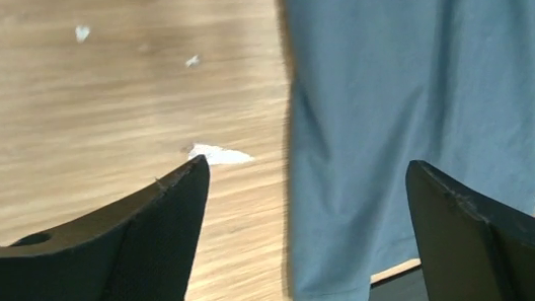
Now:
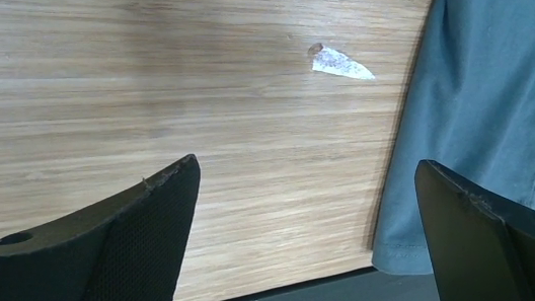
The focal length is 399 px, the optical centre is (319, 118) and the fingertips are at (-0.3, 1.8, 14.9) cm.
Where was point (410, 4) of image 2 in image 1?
[271, 93]
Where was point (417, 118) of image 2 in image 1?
[302, 185]
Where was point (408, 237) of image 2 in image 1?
[320, 287]
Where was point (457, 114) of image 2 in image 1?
[340, 175]
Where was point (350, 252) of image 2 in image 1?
out of view
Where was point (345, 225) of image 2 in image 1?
[260, 284]
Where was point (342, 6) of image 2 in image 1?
[205, 109]
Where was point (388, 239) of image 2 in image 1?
[301, 291]
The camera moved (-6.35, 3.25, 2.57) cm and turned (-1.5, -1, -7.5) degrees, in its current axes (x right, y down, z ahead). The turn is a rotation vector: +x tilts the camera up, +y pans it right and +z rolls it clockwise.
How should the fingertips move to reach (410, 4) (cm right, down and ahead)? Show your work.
In image 1: (271, 93)
Lens distortion: small
With the camera's turn undone = (271, 93) rotated by (1.5, 1, 7.5) degrees = (282, 77)
Disparity in x = 282 - 410 = -128 px
Pixels from centre = 282 - 319 = -37 px
Depth = (focal length * move right - pixels from centre * move ahead) / disparity = (399 * (-6.35) - (-37) * 2.57) / (-128) = (-2533.65 - (-95.09)) / (-128) = -2438.56 / (-128) = 19.1 cm
Right of the camera = (x - centre x) * depth / focal length = (410 - 319) * 19.1 / 399 = 4.4 cm
Down from the camera = (y - centre y) * depth / focal length = (4 - 118) * 19.1 / 399 = -5.5 cm
From the fingertips = (right, down, depth) - fingertips = (4.4, -5.5, 19.1) - (-0.3, 1.8, 14.9) = (4.7, -7.3, 4.2) cm
Between the fingers? no
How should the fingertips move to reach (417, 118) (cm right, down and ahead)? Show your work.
In image 1: (302, 185)
Lens distortion: small
With the camera's turn undone = (302, 185) rotated by (1.5, 1, 7.5) degrees = (301, 172)
Disparity in x = 301 - 417 = -116 px
Pixels from centre = 301 - 319 = -18 px
Depth = (focal length * move right - pixels from centre * move ahead) / disparity = (399 * (-6.35) - (-18) * 2.57) / (-116) = (-2533.65 - (-46.26)) / (-116) = -2487.39 / (-116) = 21.4 cm
Right of the camera = (x - centre x) * depth / focal length = (417 - 319) * 21.4 / 399 = 5.3 cm
Down from the camera = (y - centre y) * depth / focal length = (118 - 118) * 21.4 / 399 = 0.0 cm
From the fingertips = (right, down, depth) - fingertips = (5.3, 0.0, 21.4) - (-0.3, 1.8, 14.9) = (5.6, -1.8, 6.5) cm
Between the fingers? no
